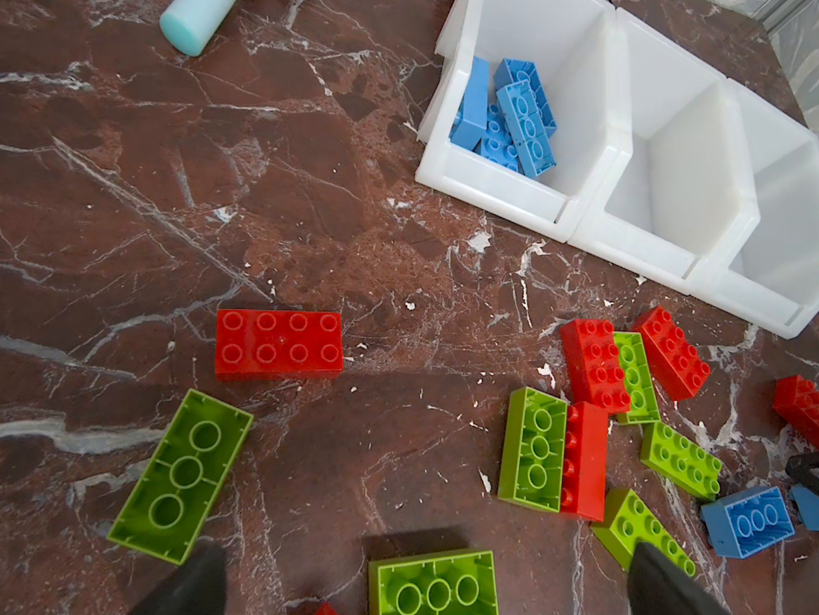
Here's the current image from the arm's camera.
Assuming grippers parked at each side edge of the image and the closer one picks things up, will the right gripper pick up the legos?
no
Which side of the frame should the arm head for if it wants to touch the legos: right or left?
left
